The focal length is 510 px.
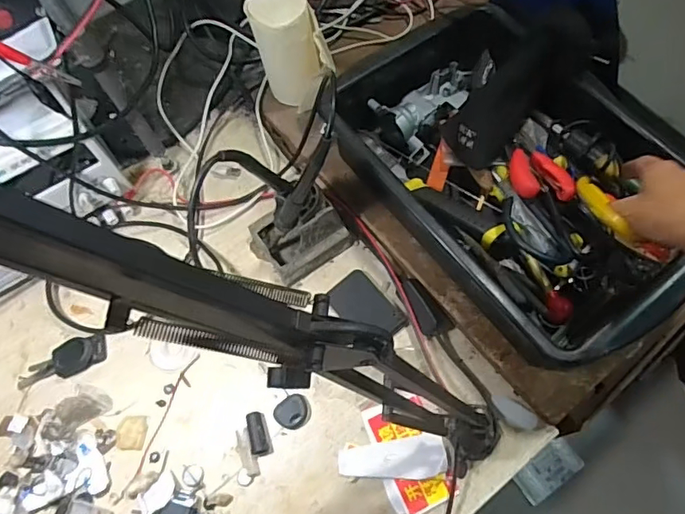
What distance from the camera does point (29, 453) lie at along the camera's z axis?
516mm

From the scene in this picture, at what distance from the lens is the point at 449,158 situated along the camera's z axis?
554 mm

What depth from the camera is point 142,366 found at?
1.790 ft

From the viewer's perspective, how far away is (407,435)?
19.35 inches

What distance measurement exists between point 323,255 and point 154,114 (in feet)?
0.978

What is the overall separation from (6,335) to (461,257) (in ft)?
1.590

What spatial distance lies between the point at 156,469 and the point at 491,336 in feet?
1.135

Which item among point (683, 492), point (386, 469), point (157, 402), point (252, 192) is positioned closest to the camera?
point (386, 469)

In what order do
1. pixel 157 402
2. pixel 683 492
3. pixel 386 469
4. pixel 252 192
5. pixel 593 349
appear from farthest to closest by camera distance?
pixel 683 492 → pixel 252 192 → pixel 157 402 → pixel 386 469 → pixel 593 349

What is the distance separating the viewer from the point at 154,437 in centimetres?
51.4

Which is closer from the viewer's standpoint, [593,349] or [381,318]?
[593,349]

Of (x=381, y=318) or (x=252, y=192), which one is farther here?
(x=252, y=192)

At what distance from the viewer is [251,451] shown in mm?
492

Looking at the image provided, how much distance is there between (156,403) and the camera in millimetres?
529

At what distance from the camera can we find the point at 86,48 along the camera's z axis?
469 millimetres

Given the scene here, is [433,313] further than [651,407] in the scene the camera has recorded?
No

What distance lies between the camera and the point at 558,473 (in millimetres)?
1102

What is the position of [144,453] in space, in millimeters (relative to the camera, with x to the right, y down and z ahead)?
(-190, 189, 510)

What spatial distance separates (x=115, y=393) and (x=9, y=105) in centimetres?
28.5

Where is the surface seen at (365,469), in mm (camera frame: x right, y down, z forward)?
(22, 200, 480)

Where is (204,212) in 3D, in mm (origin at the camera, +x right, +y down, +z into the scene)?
(-158, -51, 608)

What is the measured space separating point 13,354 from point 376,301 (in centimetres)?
38.2

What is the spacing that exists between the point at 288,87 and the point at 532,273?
0.349m
